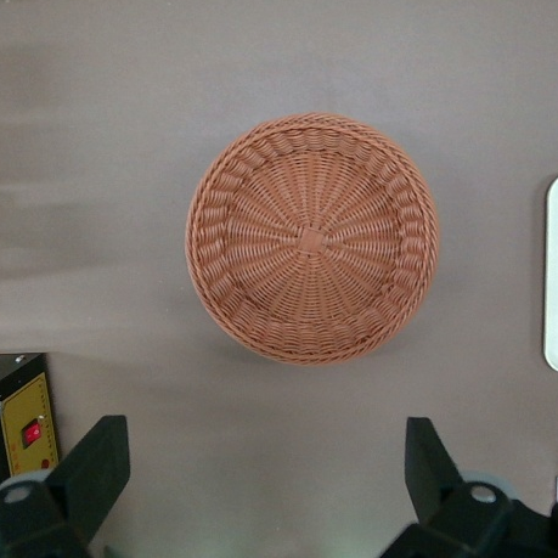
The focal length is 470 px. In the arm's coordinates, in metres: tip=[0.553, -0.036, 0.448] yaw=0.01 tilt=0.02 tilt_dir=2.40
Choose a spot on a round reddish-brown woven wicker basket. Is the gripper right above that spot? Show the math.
Round reddish-brown woven wicker basket: at (311, 224)
Where the gripper would land: (299, 261)
Gap right in the image ≈ 0.015 m
Gap up in the image ≈ 0.047 m
Image right, in the arm's axes = (cos(yaw), sin(yaw)) = (cos(0.01), sin(0.01)) = (1.000, 0.010)
Image up, in the arm's axes = (-sin(yaw), cos(yaw)) = (-0.010, 1.000)
Move = gap right × image right + gap up × image up = 0.015 × (1.000, 0.010) + 0.047 × (-0.010, 1.000) = (0.015, 0.047) m
New position = tip + move = (0.553, -0.036) + (0.015, 0.047) = (0.568, 0.011) m
Distance to move = √(0.015² + 0.047²) = 0.049 m
Lined up (within 0.02 m)? 0.049 ≥ 0.02, so no
